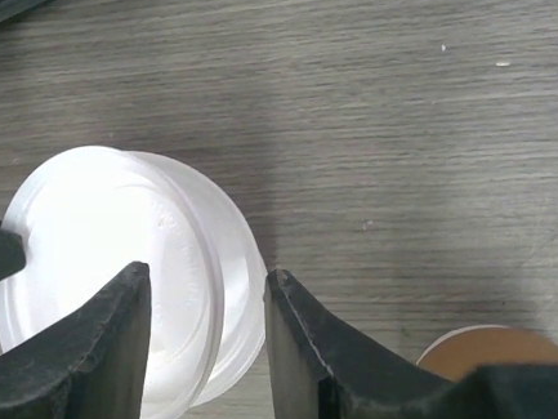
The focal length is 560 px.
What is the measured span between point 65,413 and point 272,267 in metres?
0.167

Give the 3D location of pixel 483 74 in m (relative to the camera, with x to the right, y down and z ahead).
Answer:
(0.075, -0.050, 0.215)

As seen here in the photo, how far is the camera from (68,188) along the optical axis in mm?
176

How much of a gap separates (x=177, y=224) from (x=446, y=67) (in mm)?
119

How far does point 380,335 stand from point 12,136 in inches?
7.14

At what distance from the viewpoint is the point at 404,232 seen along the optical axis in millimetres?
223

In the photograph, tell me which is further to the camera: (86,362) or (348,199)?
(348,199)

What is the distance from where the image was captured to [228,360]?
20.2 cm

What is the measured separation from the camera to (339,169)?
0.734 ft

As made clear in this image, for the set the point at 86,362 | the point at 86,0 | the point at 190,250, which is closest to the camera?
the point at 86,362

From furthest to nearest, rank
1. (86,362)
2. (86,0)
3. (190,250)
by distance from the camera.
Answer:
1. (86,0)
2. (190,250)
3. (86,362)

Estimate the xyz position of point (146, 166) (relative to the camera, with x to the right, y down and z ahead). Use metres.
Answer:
(-0.041, -0.013, 0.168)

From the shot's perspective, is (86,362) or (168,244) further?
(168,244)

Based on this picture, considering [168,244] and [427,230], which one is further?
[427,230]

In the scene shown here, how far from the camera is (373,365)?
0.086m

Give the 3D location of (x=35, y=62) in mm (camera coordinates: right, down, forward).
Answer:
(-108, -65, 236)

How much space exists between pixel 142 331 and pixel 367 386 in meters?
0.072

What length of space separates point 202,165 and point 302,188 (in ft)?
0.138

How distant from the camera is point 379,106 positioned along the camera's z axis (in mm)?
220

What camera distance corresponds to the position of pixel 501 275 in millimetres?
220

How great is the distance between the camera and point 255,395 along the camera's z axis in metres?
0.236

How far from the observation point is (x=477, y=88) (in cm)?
21.5

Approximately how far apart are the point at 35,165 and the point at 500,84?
7.62 inches
